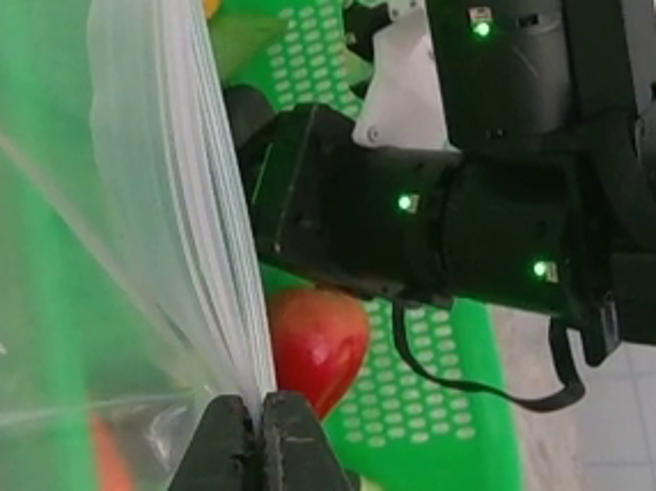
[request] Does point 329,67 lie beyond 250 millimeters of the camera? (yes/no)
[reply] Yes
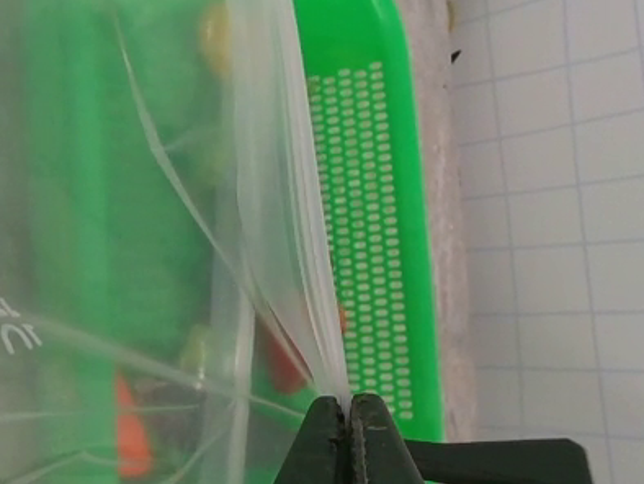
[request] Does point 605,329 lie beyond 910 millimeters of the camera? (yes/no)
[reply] No
